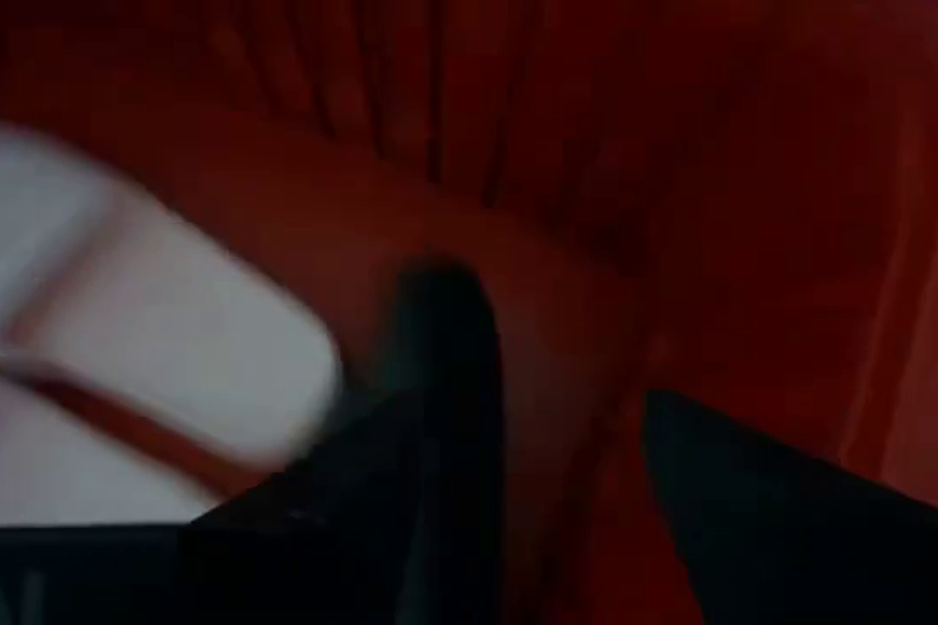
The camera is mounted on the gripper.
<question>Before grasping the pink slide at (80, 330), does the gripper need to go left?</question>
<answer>yes</answer>
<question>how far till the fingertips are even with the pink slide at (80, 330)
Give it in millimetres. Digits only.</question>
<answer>134</answer>
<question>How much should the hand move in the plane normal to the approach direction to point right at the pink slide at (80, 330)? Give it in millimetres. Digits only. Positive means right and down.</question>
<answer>(-190, 35)</answer>
